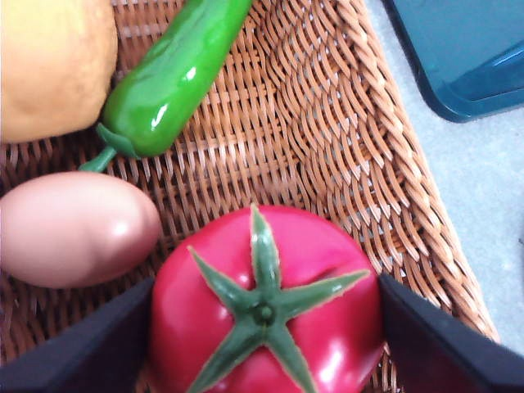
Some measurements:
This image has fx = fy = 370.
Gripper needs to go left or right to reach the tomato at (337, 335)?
right
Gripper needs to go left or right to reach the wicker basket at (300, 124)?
right
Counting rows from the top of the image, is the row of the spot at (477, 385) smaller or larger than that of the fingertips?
larger
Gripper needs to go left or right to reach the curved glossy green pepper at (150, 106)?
left
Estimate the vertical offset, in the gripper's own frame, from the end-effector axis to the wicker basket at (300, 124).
up: 1.5 inches
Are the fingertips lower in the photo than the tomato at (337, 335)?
no
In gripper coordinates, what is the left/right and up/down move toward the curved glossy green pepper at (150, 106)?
left: 2.0 inches; up: 2.0 inches
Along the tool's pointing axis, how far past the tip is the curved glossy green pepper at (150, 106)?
2.2 inches
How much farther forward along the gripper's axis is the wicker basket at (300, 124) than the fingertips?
3.6 inches
